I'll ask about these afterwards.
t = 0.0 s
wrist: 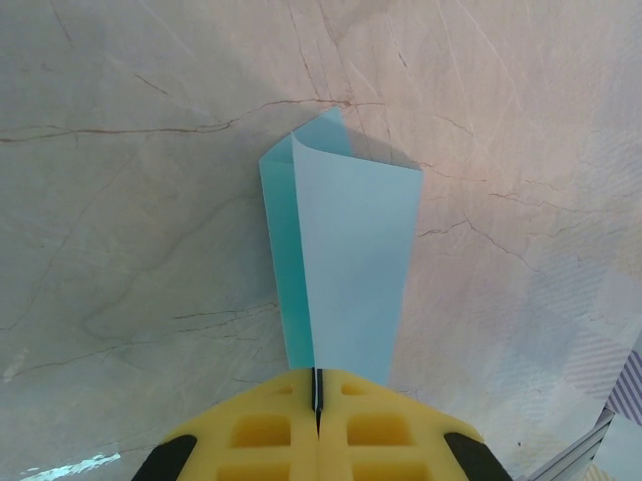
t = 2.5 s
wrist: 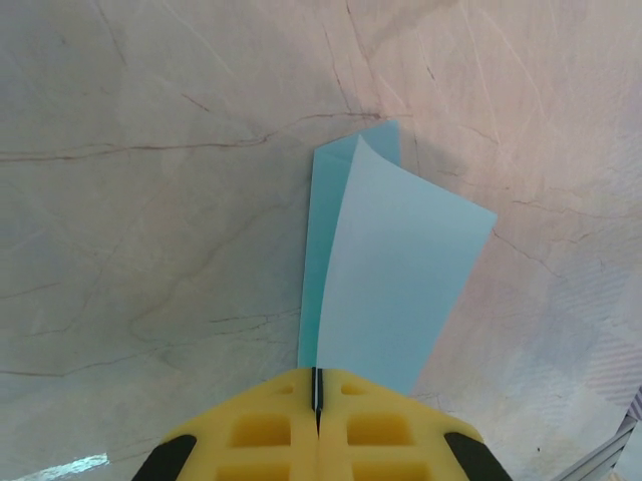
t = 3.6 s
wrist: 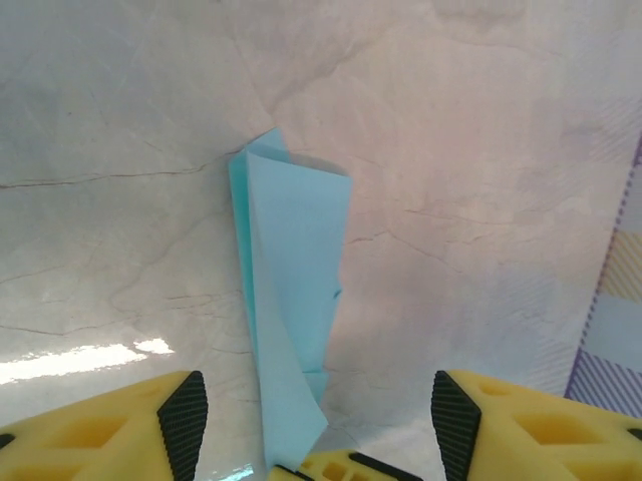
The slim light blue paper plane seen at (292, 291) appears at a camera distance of 7.4 inches.
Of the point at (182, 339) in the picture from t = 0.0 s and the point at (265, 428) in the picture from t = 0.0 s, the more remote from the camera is the point at (182, 339) in the picture from t = 0.0 s.
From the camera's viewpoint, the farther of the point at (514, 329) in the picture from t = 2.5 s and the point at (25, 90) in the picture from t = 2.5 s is the point at (514, 329) in the picture from t = 2.5 s.
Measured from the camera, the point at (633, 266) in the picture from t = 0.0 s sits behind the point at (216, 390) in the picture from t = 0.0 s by 8.3 inches.
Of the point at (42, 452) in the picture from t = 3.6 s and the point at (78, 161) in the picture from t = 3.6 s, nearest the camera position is the point at (42, 452) in the picture from t = 3.6 s.
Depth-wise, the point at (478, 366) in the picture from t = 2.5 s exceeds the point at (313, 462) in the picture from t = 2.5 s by 5.9 inches.
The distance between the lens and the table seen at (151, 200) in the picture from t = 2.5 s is 3.5 inches.
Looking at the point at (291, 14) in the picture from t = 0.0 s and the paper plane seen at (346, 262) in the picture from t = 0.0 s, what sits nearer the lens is the point at (291, 14) in the picture from t = 0.0 s.
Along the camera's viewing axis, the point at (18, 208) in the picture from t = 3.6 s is 4.6 inches out.
